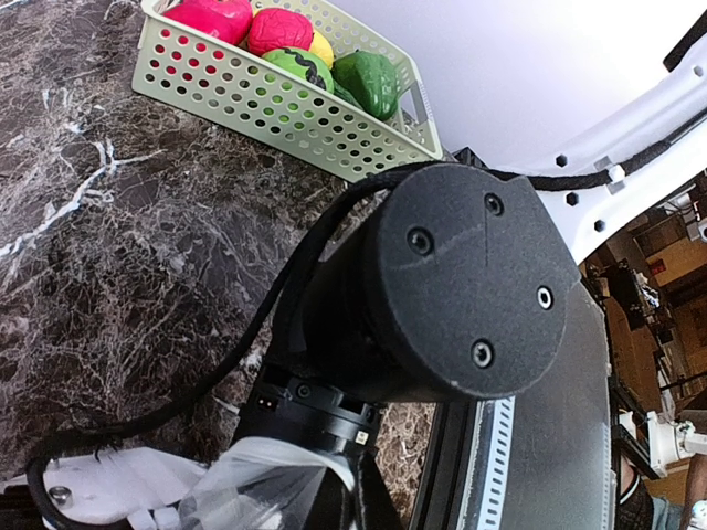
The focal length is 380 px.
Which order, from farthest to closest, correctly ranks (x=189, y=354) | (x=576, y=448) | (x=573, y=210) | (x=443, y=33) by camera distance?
(x=443, y=33) → (x=576, y=448) → (x=189, y=354) → (x=573, y=210)

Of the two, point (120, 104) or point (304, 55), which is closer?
point (120, 104)

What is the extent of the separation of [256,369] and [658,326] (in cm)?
416.7

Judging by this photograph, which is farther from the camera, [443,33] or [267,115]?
[443,33]

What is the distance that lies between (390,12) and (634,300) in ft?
10.791

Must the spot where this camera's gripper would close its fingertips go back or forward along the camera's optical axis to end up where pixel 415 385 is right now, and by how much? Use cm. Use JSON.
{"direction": "back", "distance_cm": 1.7}

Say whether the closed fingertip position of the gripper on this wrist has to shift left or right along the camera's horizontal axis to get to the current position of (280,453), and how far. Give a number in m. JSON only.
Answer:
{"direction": "left", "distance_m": 0.024}

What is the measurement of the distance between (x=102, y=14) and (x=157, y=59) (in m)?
0.148

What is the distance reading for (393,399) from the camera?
0.308 ft

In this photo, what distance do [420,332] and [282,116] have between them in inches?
10.83

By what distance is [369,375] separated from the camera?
8.9 cm

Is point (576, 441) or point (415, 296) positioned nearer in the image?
point (415, 296)

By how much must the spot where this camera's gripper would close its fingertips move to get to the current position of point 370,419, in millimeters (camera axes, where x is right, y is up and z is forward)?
(8, -4, 43)

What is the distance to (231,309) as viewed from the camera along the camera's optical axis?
245 mm

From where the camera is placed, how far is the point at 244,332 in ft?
0.753

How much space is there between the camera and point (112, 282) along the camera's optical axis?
0.202 metres

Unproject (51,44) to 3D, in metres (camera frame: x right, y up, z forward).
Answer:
(-0.260, 0.197, 0.225)

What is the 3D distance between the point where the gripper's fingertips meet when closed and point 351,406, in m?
0.041

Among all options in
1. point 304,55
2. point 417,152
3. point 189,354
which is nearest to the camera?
point 189,354

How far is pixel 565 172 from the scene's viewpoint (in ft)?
0.481

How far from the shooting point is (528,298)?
0.274 ft

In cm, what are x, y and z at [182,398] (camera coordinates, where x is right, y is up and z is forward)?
(-9.5, -7.7, 20.0)

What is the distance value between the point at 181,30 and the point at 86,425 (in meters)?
0.258

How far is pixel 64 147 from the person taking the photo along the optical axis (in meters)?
0.210

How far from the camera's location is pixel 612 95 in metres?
0.484

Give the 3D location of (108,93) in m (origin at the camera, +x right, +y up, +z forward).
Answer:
(-0.194, 0.143, 0.249)

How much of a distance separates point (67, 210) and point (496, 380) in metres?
0.252
